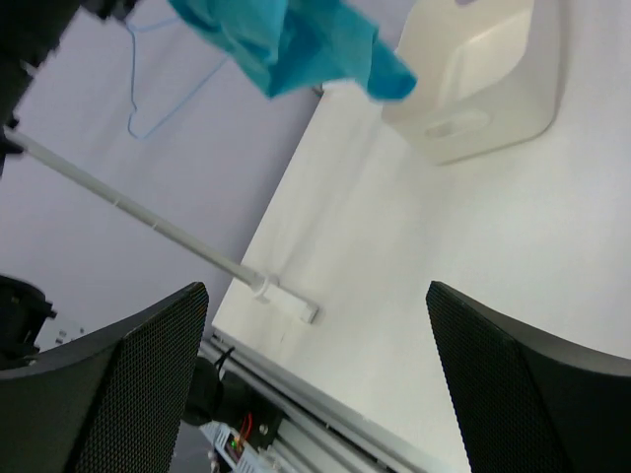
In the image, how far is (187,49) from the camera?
2.787 feet

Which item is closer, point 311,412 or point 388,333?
point 388,333

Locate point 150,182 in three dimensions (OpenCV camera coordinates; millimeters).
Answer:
(-362, -124, 822)

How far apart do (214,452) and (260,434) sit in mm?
134

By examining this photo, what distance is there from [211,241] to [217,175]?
6.16 inches

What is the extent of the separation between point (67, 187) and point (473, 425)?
83.3 cm

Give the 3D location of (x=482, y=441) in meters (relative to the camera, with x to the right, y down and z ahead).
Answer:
(0.043, 0.053, 0.101)

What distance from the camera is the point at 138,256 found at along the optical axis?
81.7 centimetres

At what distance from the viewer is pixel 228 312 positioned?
852mm

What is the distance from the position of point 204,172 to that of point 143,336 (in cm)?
84.4

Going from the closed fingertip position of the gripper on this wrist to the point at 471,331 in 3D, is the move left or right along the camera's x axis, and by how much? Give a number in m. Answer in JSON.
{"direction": "right", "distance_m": 0.044}

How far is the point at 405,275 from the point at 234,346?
0.40 m

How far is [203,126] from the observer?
0.88 metres

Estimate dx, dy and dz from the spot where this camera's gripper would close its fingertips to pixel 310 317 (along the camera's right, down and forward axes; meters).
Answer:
(-0.013, 0.104, 0.471)

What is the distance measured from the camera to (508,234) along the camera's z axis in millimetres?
447

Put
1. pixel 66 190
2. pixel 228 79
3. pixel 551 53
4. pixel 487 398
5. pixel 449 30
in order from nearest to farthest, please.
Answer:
pixel 487 398
pixel 551 53
pixel 449 30
pixel 66 190
pixel 228 79

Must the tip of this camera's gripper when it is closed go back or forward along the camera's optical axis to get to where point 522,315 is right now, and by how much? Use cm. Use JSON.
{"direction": "forward", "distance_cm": 24.4}

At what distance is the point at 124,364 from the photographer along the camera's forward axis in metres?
0.09

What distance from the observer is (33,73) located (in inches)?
8.70

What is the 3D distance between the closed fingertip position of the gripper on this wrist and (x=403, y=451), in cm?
35.3

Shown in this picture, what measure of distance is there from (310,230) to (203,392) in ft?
1.16

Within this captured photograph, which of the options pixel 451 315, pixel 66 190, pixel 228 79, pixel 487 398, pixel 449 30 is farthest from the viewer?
pixel 228 79

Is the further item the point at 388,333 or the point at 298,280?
the point at 298,280

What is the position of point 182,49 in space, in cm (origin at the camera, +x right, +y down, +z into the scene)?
(-30.1, -42.1, 84.4)

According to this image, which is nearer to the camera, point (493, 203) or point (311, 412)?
point (493, 203)

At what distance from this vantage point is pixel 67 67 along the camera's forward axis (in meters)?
0.72

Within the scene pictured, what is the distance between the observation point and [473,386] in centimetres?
10.6
